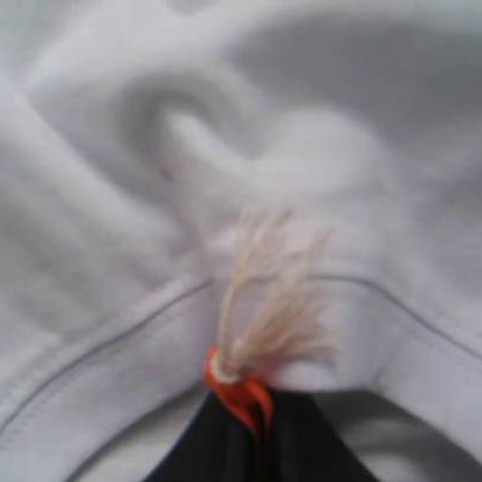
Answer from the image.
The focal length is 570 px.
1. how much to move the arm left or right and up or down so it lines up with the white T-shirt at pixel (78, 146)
Jog 3.7 cm to the left and 5.1 cm up.
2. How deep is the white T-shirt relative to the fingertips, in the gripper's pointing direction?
About 1.7 cm.
